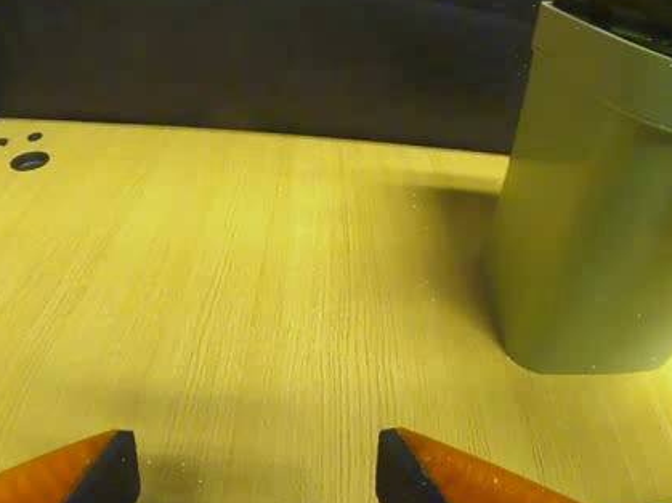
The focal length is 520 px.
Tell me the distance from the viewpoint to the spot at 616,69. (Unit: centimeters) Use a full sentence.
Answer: From the lens, the spot at 616,69 is about 24.9 cm away.
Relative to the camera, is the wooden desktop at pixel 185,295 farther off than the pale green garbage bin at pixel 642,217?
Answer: Yep.
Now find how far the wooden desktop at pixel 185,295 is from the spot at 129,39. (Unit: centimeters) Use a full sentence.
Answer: Between the spot at 129,39 and the wooden desktop at pixel 185,295, the distance is 36.9 cm.
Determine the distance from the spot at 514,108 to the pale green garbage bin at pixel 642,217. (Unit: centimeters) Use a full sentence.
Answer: The distance separating the spot at 514,108 and the pale green garbage bin at pixel 642,217 is roughly 40.6 cm.
